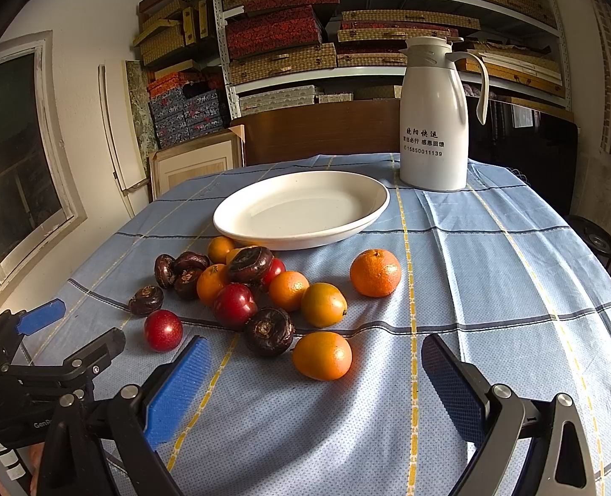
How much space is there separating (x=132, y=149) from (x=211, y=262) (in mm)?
1465

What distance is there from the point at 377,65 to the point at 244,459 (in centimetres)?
135.6

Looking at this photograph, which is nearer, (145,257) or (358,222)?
(358,222)

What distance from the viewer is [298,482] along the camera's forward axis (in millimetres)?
105

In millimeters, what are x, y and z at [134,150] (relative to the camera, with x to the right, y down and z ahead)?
(-1046, -606, 1259)

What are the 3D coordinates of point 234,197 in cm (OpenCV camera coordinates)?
(-12.1, -8.7, 42.7)

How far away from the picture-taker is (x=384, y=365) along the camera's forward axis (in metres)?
0.171

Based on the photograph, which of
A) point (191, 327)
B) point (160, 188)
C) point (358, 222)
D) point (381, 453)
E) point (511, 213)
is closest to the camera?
point (381, 453)

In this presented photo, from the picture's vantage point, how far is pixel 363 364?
0.566 feet

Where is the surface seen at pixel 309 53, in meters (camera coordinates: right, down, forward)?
(0.007, -0.925, 0.982)

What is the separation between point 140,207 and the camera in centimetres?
137.4

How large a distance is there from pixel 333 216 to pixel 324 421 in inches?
11.07

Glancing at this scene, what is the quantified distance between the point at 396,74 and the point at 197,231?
1149mm

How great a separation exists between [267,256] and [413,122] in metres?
0.362

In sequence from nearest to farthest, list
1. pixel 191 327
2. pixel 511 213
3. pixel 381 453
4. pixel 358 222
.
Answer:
pixel 381 453 → pixel 191 327 → pixel 358 222 → pixel 511 213

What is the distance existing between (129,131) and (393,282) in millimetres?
1669

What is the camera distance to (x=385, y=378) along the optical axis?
0.163 meters

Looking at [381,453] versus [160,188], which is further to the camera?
[160,188]

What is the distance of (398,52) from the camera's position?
922 millimetres

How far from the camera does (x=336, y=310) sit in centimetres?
20.0

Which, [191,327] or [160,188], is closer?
[191,327]

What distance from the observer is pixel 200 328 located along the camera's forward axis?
0.232 m

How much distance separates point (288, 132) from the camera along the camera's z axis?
1.202 metres
